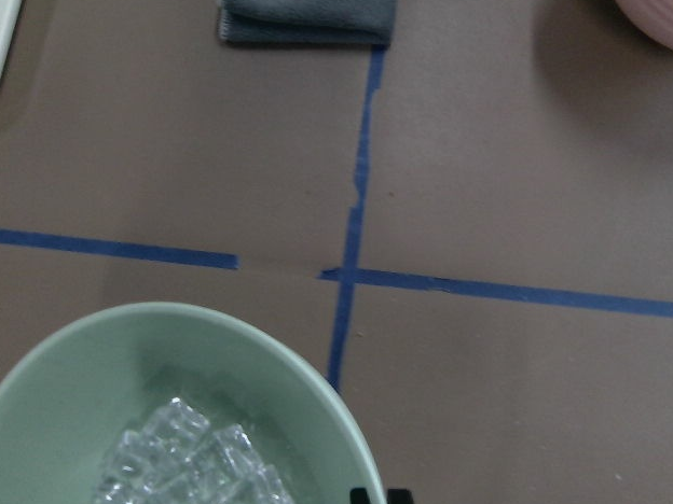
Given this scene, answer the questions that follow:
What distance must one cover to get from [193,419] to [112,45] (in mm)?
282

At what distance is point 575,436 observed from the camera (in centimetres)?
30.6

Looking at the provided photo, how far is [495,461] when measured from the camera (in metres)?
0.305

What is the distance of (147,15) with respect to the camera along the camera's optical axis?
1.183ft

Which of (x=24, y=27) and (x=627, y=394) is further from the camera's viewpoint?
(x=24, y=27)

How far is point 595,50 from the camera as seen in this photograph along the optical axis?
35.2 centimetres

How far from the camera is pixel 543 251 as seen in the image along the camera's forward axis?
32.7cm

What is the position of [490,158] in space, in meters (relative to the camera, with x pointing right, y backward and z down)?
(0.104, -0.338, -0.063)

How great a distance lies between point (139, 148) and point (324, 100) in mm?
131

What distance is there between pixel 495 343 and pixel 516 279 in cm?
4.4

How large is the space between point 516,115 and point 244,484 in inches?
11.24

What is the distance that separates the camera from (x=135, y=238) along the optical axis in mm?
331

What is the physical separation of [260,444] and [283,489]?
0.066 feet

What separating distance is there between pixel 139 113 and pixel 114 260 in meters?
0.104

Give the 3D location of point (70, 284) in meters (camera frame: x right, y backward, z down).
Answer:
(-0.173, -0.326, 0.021)

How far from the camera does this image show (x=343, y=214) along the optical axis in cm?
33.2

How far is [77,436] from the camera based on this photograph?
0.201m

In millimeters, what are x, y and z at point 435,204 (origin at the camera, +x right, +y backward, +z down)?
(66, -333, -32)

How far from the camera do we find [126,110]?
1.140 feet

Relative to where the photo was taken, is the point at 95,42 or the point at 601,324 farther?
the point at 95,42

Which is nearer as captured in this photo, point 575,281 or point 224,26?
point 575,281
